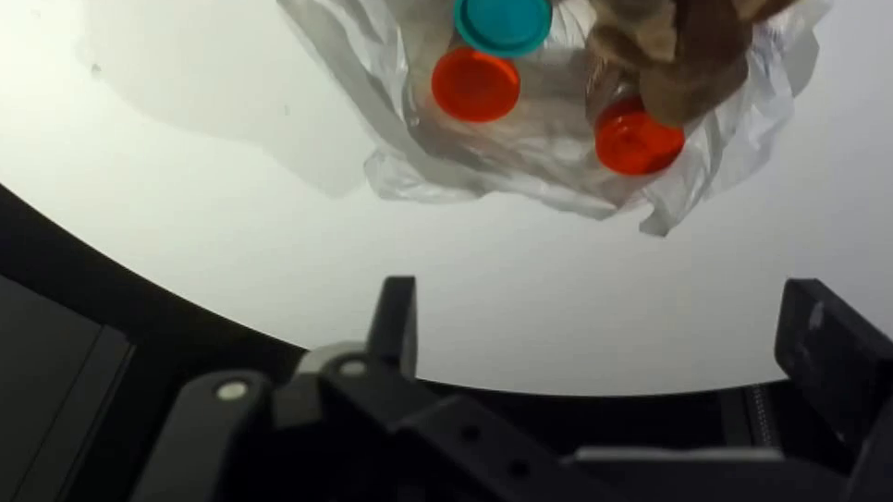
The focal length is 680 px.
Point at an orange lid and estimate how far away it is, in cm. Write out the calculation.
Location: (475, 78)
Endpoints: (433, 73), (517, 101)
Span in pixels = √((517 − 433)² + (101 − 73)²) = 89 px
Physical span ≈ 5.1 cm
Depth = focal length × physical span / span in pixels = 680 × 5.1 / 89 = 39.0 cm
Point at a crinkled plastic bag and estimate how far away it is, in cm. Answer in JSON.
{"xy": [369, 6], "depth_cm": 31.5}
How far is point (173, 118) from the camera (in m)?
0.513
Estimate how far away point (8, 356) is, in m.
2.156
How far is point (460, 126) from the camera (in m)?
0.413
